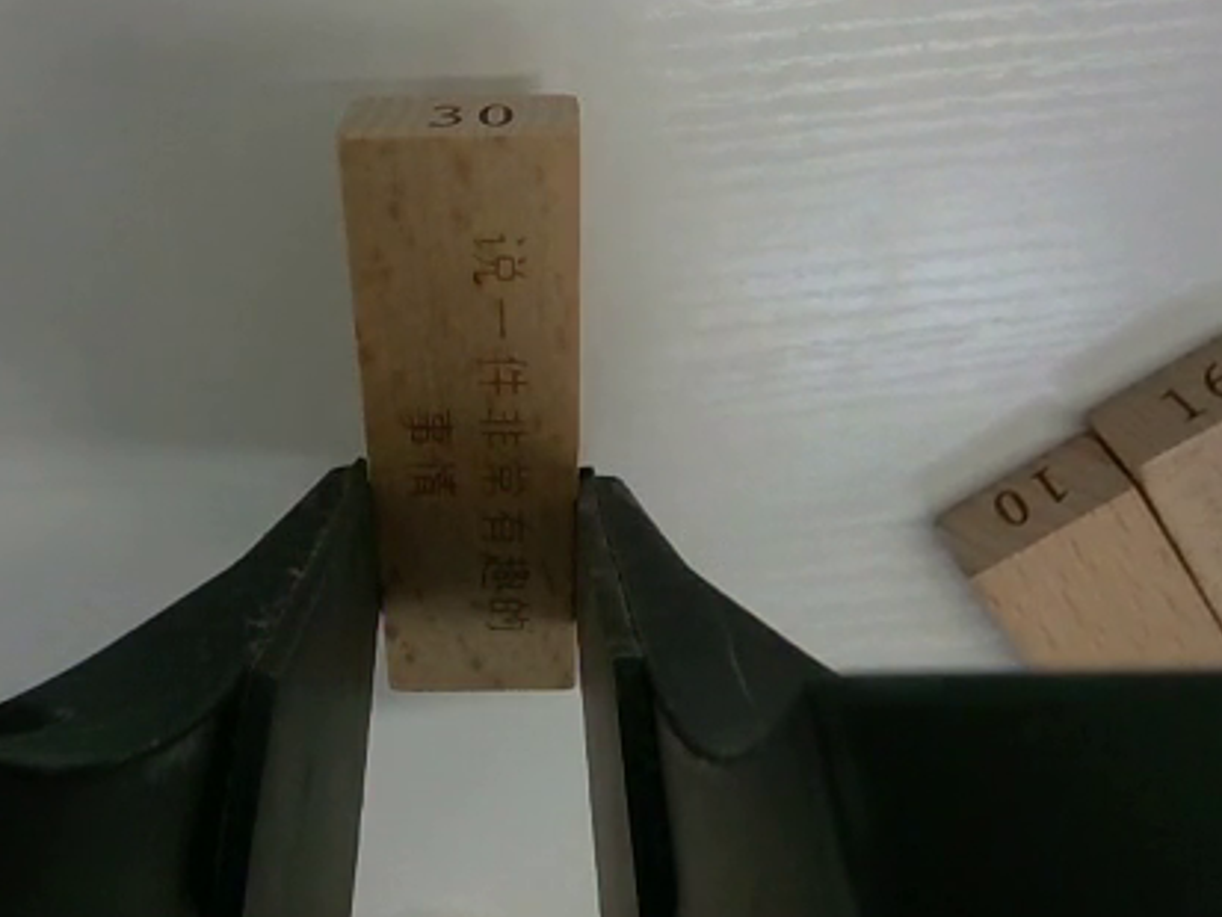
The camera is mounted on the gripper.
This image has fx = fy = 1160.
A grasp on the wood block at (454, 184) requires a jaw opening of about 0.02m.
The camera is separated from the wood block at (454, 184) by 0.11m.
